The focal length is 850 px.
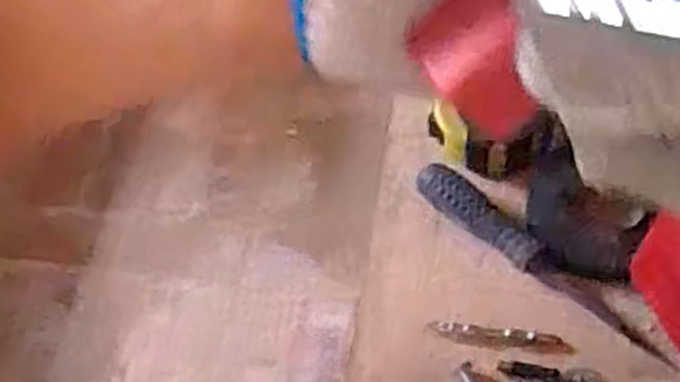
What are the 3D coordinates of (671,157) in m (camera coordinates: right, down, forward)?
(0.061, -0.006, 0.157)

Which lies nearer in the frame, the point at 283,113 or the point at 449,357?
the point at 449,357

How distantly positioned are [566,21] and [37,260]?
5.756ft

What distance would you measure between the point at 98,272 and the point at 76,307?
8.3cm

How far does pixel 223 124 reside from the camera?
1927mm

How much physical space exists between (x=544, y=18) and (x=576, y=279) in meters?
0.290

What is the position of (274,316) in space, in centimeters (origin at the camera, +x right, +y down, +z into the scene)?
(-12.9, 24.6, 167.2)

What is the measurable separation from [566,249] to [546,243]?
0.035 feet

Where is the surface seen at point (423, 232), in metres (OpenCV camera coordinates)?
(0.046, 0.023, 0.464)

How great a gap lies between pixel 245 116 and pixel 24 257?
558 mm

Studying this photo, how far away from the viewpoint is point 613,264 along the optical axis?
42.0 cm

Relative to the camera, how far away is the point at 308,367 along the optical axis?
63.37 inches

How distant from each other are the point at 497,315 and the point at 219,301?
1318 millimetres

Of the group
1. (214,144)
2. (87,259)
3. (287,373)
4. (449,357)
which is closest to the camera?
(449,357)

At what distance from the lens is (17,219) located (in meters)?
1.810

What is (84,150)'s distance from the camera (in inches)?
71.91

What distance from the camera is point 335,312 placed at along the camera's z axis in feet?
5.469

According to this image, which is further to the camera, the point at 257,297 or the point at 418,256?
the point at 257,297

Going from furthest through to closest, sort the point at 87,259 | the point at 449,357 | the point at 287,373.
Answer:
the point at 87,259
the point at 287,373
the point at 449,357

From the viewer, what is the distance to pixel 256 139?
1.940 m

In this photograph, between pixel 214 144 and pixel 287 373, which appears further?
pixel 214 144

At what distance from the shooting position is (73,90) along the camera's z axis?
1.046ft

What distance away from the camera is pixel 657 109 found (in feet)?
0.488
